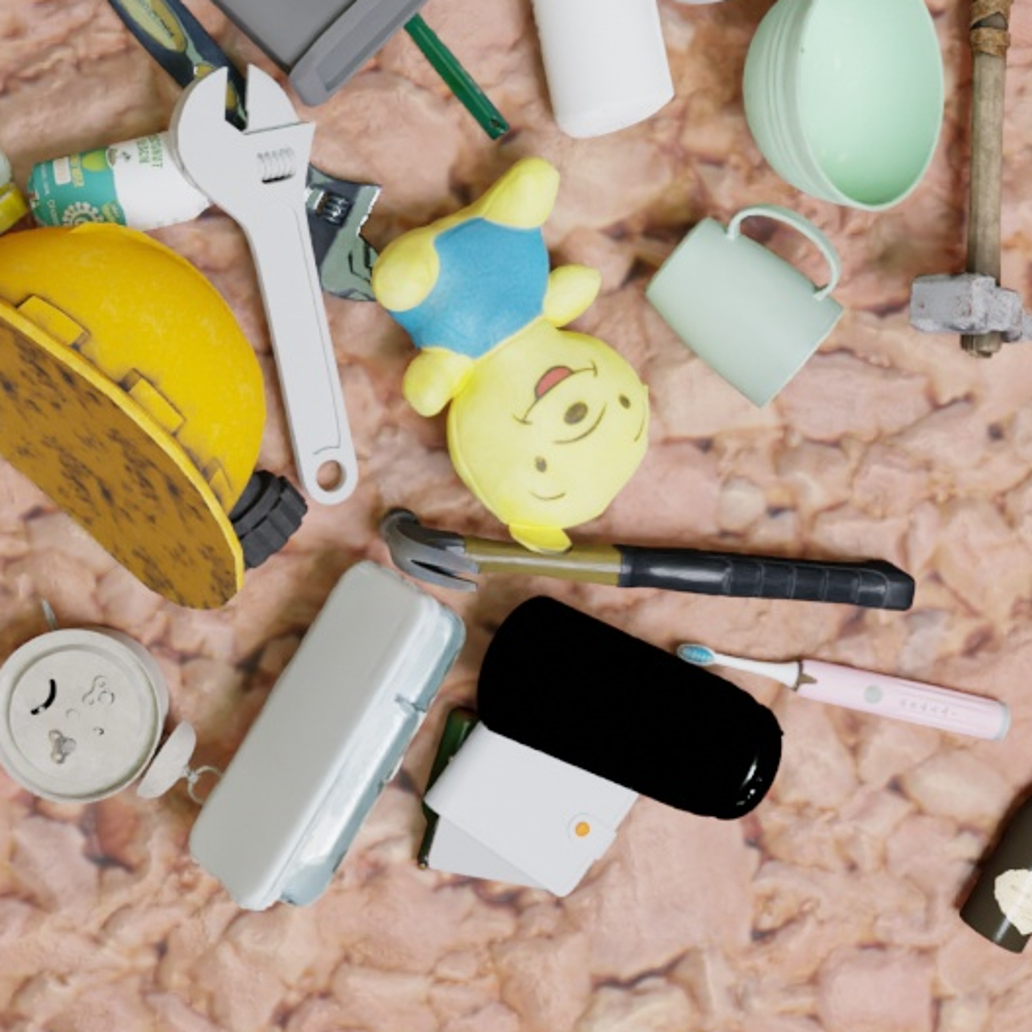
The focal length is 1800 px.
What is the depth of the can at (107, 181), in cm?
107.8
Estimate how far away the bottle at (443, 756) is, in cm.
113.7
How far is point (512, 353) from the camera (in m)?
1.052
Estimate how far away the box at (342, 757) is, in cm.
105.4
